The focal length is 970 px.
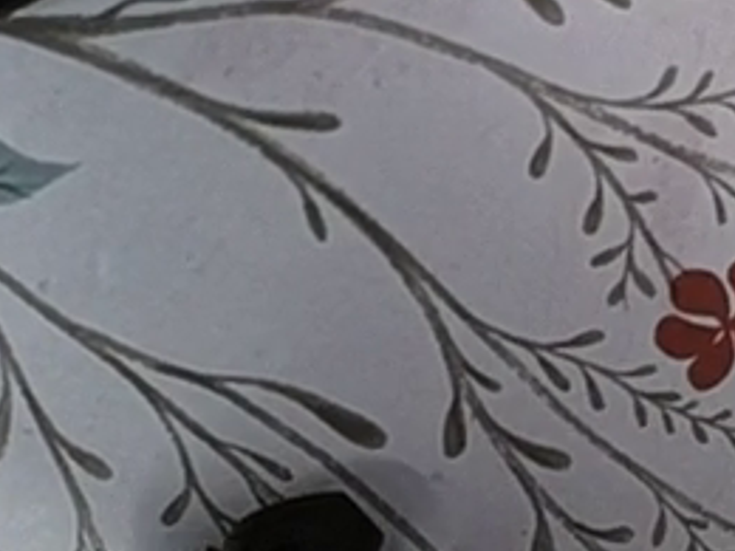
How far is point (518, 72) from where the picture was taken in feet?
0.301

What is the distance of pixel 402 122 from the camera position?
0.306ft

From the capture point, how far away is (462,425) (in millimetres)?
101

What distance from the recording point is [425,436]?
0.332 ft

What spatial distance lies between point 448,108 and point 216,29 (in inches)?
0.95

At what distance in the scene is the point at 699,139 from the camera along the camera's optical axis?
9.3 centimetres

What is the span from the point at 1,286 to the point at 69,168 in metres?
0.016

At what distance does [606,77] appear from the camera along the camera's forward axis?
9.2cm

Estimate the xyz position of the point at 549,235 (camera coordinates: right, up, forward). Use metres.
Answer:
(0.018, 0.004, 0.096)

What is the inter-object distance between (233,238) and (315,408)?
0.020 metres

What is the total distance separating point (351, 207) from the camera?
9.5cm

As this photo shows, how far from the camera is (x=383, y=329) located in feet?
0.323

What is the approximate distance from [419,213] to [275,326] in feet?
0.061

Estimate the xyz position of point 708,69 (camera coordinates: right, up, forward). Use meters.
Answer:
(0.035, 0.020, 0.091)

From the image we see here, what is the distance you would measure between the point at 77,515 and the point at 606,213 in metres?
0.066

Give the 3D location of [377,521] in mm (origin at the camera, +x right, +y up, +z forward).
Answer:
(1, -27, 104)

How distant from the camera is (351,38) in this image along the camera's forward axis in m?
0.091
